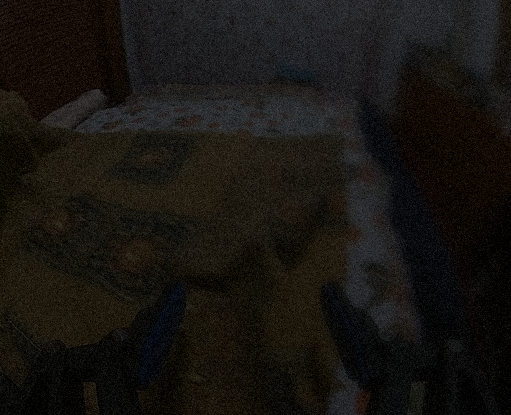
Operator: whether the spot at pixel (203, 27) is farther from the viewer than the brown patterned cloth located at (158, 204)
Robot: yes
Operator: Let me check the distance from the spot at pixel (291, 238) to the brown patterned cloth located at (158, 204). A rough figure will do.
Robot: 128 mm
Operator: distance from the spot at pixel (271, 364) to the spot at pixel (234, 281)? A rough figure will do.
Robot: 63 mm
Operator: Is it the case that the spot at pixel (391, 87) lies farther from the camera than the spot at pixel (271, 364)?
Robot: yes
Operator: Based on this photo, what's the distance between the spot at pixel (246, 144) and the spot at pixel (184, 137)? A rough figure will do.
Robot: 91 mm
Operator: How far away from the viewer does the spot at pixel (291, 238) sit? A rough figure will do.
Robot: 191 mm
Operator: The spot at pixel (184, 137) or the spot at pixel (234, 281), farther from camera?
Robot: the spot at pixel (184, 137)
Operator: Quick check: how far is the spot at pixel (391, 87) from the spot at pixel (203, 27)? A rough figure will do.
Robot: 1758 mm
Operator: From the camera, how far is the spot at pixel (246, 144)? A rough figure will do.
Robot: 322 mm
